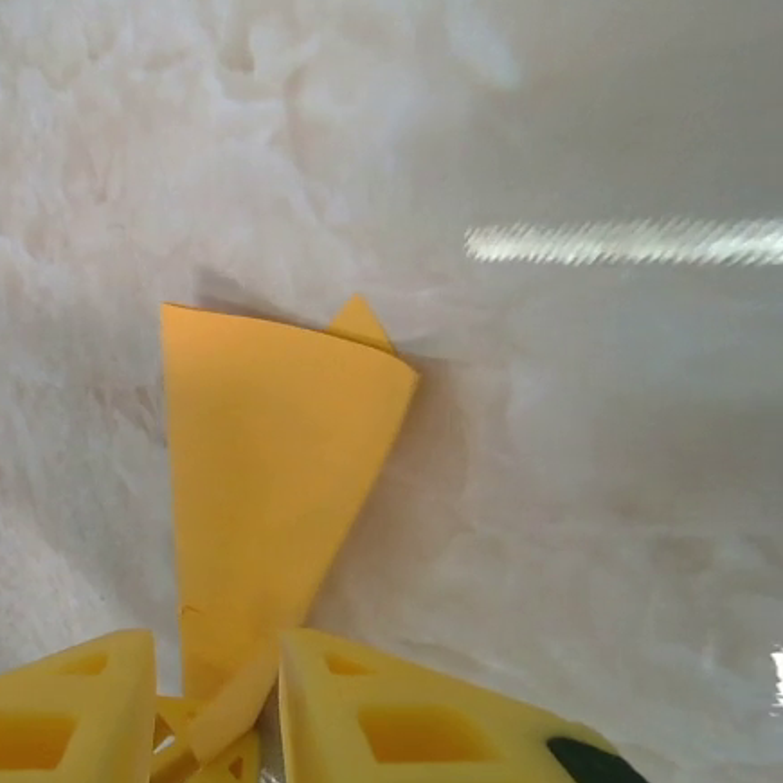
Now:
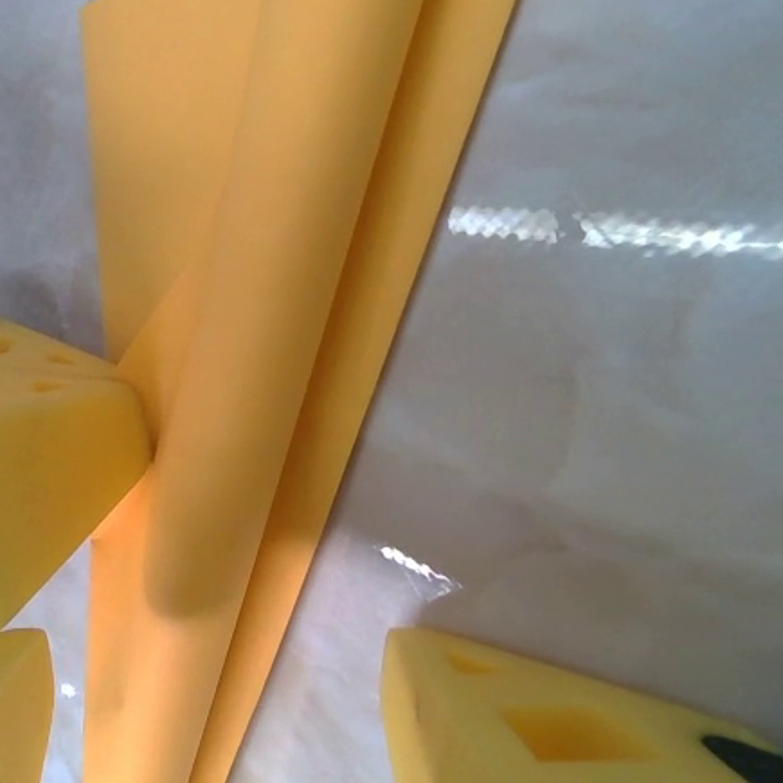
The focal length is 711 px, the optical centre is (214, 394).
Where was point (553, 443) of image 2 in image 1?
[459, 469]
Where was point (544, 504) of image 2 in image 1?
[459, 503]
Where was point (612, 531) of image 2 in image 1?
[490, 515]
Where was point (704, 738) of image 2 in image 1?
on the gripper
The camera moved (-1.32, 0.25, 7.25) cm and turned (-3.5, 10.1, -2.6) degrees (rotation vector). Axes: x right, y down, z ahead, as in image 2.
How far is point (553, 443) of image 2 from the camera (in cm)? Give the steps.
In image 1: (459, 469)
Lens distortion: small
Corrected for the turn = (459, 469) rotated by (3.5, -10.1, 2.6) degrees = (322, 431)
Shift in x = 322 − 553 = -231 px
Pixels from centre = 322 − 214 = 108 px
Depth = (focal length × move right − pixels from centre × move ahead) ÷ shift = (711 × (-1.32) − 108 × 7.25) ÷ (-231) = (-938.52 − 783) ÷ (-231) = -1721.52 ÷ (-231) = 7.5 cm
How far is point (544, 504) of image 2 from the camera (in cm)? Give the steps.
In image 1: (459, 503)
Lens distortion: small
Corrected for the turn = (459, 503) rotated by (3.5, -10.1, 2.6) degrees = (320, 463)
Shift in x = 320 − 544 = -224 px
Pixels from centre = 320 − 214 = 106 px
Depth = (focal length × move right − pixels from centre × move ahead) ÷ shift = (711 × (-1.32) − 106 × 7.25) ÷ (-224) = (-938.52 − 768.5) ÷ (-224) = -1707.02 ÷ (-224) = 7.6 cm
